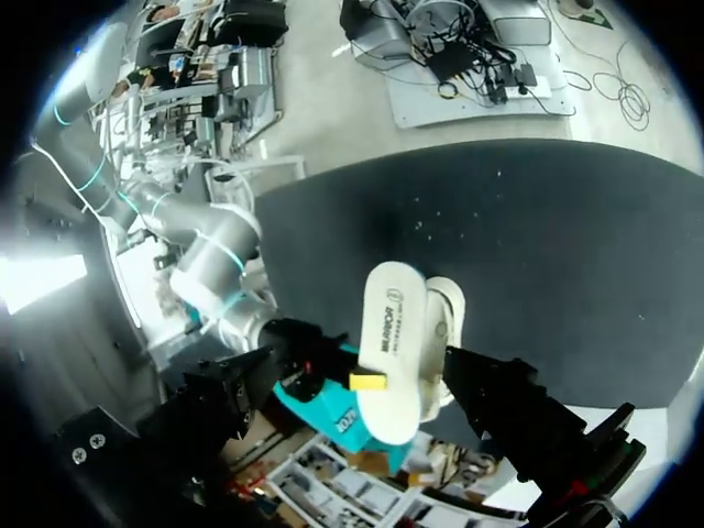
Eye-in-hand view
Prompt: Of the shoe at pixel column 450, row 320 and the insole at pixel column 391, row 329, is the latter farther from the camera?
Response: No

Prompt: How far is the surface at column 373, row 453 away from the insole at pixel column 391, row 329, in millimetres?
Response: 1904 mm

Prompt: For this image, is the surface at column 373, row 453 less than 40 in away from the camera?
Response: No

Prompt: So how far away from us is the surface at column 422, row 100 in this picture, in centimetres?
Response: 76.2 cm

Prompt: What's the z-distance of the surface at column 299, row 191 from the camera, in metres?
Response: 0.478 m

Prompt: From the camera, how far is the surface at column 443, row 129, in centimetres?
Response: 81.5 cm

